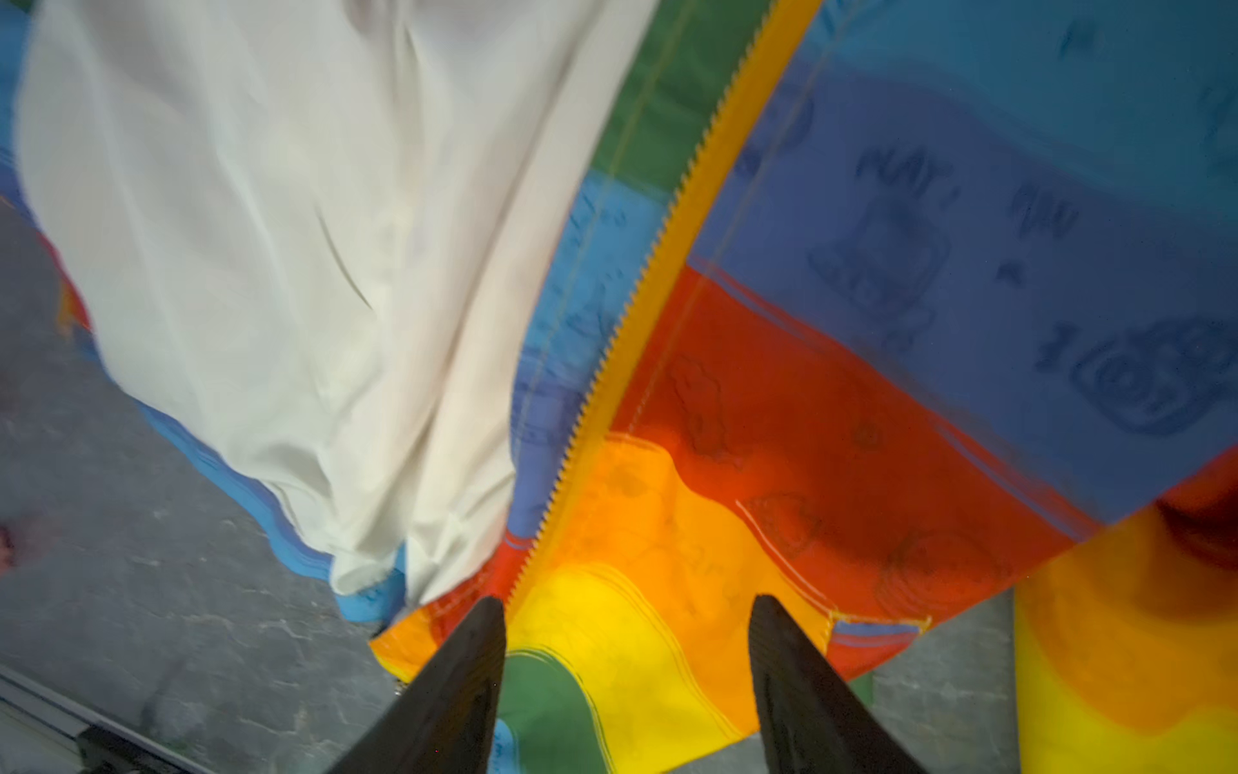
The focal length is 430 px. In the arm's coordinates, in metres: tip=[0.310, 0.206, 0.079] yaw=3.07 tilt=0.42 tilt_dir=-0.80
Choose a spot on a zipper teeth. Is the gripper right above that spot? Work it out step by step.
Zipper teeth: at (627, 318)
Spot straight below the gripper: (663, 518)
Offset right in the image ≈ -0.009 m
Offset up in the image ≈ 0.058 m
Image right, in the arm's axes = (cos(yaw), sin(yaw)) = (cos(3.07), sin(3.07)) = (-0.997, 0.072)
Image up, in the arm's axes = (-sin(yaw), cos(yaw)) = (-0.072, -0.997)
Move = offset right × image right + offset up × image up = -0.009 × (-0.997, 0.072) + 0.058 × (-0.072, -0.997) = (0.005, -0.058) m
New position = tip + move = (0.310, 0.206) + (0.005, -0.058) = (0.315, 0.148) m
Length of the move = √(0.005² + (-0.058)²) = 0.058 m
Lined up (within 0.02 m)? 0.058 ≥ 0.02, so no
